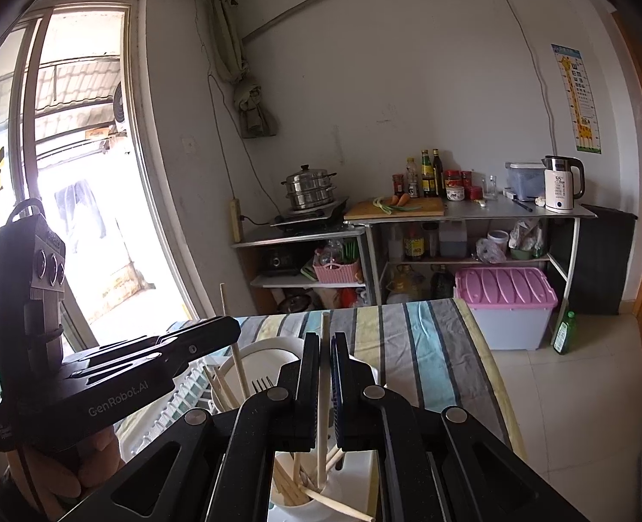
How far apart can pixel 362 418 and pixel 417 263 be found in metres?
1.408

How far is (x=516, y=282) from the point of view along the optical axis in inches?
41.82

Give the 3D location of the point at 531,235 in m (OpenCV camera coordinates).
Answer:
(1.117, -0.156, 1.076)

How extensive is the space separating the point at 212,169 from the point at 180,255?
0.477 m

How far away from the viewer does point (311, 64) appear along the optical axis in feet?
4.216

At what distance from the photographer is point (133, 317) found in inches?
94.74

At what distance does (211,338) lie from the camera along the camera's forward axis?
14.6 centimetres

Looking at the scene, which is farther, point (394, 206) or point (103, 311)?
point (103, 311)

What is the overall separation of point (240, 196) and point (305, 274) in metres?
0.591

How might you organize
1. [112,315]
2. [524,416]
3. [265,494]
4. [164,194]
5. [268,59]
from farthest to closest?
1. [112,315]
2. [268,59]
3. [164,194]
4. [524,416]
5. [265,494]

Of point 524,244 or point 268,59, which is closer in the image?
point 524,244

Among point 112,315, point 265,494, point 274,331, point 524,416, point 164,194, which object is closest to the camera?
point 265,494

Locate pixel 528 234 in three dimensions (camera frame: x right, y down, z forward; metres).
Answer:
(1.103, -0.160, 1.081)

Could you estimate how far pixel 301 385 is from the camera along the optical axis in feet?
0.271

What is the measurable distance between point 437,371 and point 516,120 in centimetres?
144.2

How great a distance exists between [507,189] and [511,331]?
2.417ft

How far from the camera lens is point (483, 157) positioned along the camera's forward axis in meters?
1.152

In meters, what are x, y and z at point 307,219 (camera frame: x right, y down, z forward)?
(-0.064, -0.191, 1.211)

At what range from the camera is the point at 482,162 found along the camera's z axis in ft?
3.822

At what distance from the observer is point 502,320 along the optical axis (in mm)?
985

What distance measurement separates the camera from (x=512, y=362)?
97.3 cm

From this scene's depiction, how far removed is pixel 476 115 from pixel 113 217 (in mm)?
3237

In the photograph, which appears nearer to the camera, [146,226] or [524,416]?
[524,416]
